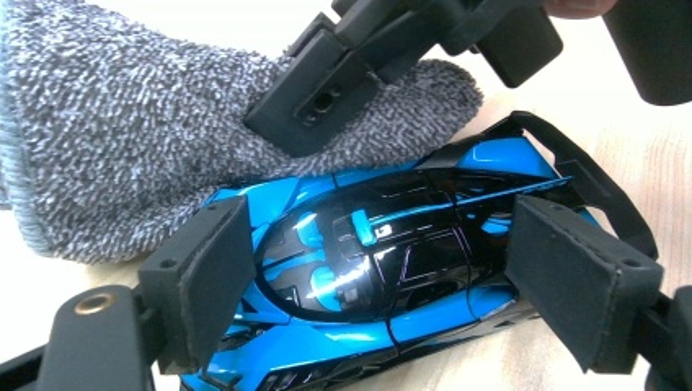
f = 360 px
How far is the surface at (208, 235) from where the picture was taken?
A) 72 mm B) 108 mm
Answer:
A
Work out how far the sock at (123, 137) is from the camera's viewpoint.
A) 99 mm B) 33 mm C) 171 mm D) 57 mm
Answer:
A
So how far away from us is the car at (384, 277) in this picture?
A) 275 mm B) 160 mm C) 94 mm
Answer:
C
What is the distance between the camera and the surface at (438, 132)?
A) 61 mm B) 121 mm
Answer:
B
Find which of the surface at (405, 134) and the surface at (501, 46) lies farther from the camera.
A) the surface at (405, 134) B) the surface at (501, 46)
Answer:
A
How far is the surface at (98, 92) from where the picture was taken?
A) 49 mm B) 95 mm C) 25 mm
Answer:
B
